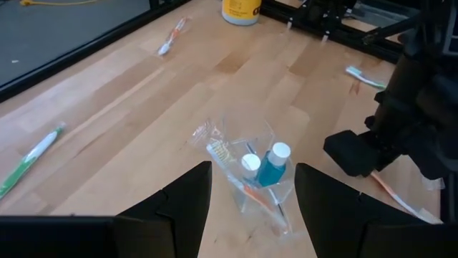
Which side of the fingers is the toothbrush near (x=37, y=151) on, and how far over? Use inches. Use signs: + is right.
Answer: -12.1
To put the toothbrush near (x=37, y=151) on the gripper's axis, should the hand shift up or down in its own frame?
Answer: down
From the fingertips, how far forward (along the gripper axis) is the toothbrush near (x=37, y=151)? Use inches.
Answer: 8.7
